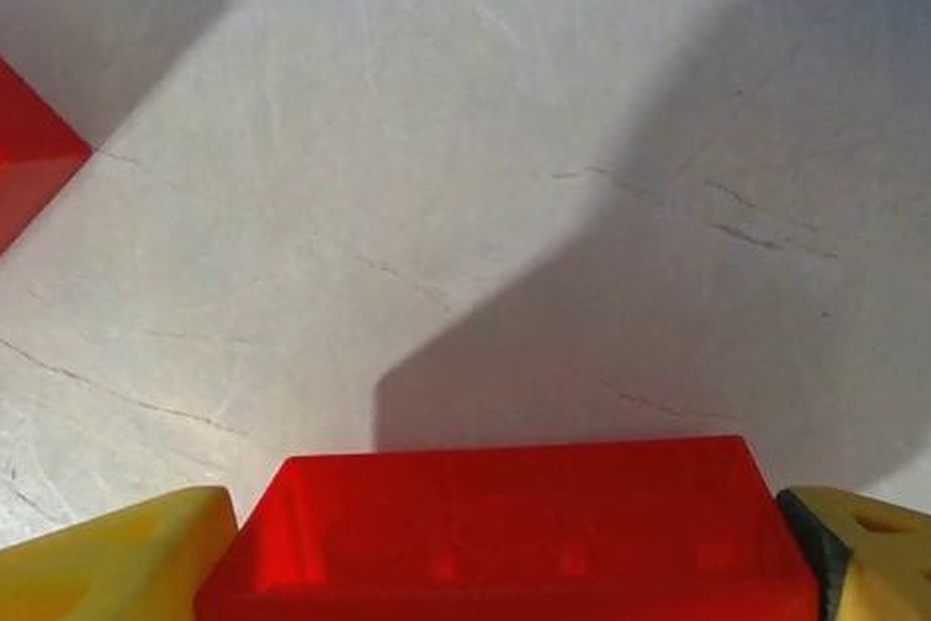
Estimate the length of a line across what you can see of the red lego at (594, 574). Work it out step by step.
True size ≈ 6.3 cm
Edge pixels: (213, 574), (810, 574)
Size in pixels = 810 − 213 = 597 px
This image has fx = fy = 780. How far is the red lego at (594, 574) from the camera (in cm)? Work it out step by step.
Distance = focal length × true size ÷ size in pixels = 780 × 6.3 ÷ 597 = 8.2 cm
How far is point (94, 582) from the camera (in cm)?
6.9
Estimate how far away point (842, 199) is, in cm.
10.4
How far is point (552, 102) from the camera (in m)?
0.106
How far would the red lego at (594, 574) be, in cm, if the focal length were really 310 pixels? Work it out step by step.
Distance = focal length × true size ÷ size in pixels = 310 × 6.3 ÷ 597 = 3.3 cm
